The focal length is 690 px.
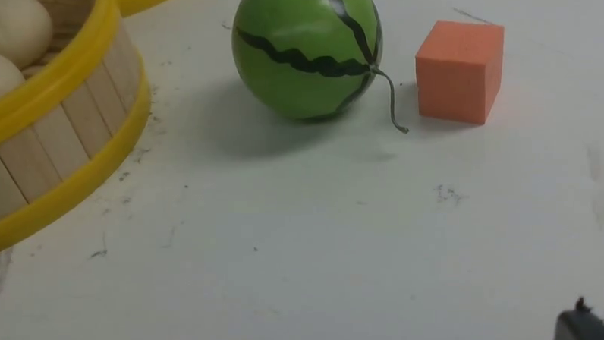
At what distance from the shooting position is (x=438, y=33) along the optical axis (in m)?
0.343

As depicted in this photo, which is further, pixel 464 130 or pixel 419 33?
pixel 419 33

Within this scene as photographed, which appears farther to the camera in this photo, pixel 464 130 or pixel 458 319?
pixel 464 130

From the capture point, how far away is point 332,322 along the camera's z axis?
27.1cm

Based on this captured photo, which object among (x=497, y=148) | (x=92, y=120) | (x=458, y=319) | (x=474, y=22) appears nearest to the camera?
(x=458, y=319)

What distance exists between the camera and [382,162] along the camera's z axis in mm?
334

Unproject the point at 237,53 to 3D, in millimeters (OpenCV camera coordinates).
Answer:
(-31, -57, 340)

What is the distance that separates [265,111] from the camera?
383mm

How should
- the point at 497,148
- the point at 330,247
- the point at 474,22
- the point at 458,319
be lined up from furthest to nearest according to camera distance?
the point at 474,22 > the point at 497,148 > the point at 330,247 > the point at 458,319

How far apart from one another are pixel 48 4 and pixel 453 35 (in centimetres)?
26.3

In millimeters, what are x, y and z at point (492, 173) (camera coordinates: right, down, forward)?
(88, 2, 314)

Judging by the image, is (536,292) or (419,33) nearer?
(536,292)

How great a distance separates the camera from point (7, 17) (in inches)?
15.31

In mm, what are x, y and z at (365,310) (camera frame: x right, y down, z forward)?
(25, 56, 272)

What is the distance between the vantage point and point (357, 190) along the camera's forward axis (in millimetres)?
322

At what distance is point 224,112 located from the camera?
38.9 cm

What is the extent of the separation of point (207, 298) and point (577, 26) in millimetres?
255

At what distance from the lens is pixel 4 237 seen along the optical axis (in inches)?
13.19

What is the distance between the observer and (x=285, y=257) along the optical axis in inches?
11.81

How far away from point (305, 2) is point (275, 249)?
114 millimetres

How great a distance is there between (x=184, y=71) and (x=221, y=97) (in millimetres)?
42

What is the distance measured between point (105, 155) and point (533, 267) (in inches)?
8.61

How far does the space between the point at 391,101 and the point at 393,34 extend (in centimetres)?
6.9
